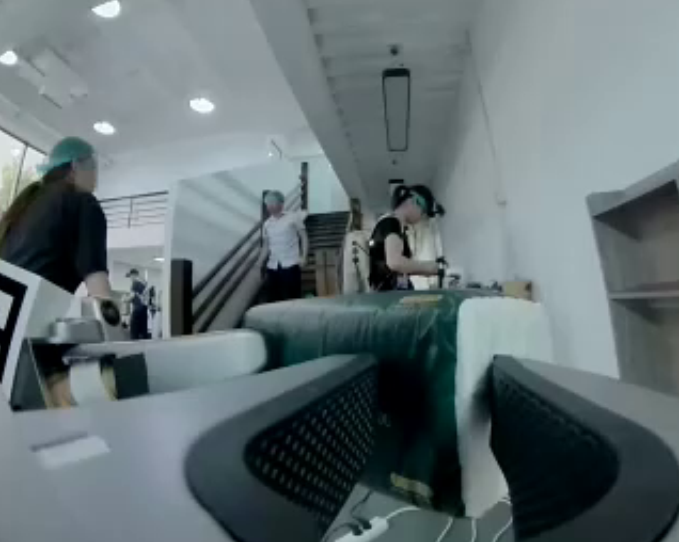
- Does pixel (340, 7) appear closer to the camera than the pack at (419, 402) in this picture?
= nope
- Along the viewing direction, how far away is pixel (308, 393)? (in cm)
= 8.4
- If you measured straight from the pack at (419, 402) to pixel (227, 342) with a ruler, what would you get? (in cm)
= 10.4
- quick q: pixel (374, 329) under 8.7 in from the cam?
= yep
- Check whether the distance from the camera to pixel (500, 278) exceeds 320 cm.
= nope
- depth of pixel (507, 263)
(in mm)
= 1743
